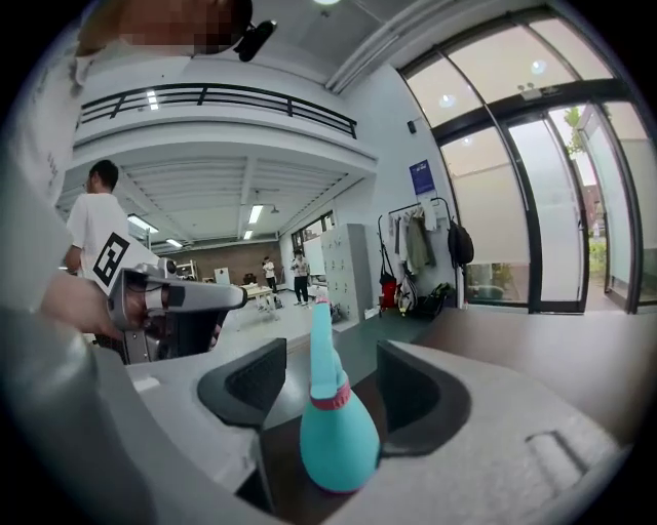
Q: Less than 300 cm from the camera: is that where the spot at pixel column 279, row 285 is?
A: No.
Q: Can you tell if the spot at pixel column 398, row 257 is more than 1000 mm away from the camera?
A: Yes.
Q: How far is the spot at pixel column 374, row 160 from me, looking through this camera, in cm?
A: ~229.5 cm.
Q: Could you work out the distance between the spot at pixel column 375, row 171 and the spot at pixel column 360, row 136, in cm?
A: ~85.3 cm.
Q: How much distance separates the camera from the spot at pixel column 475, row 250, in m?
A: ~1.624 m.
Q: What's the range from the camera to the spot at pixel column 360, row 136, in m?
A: ~2.381 m.
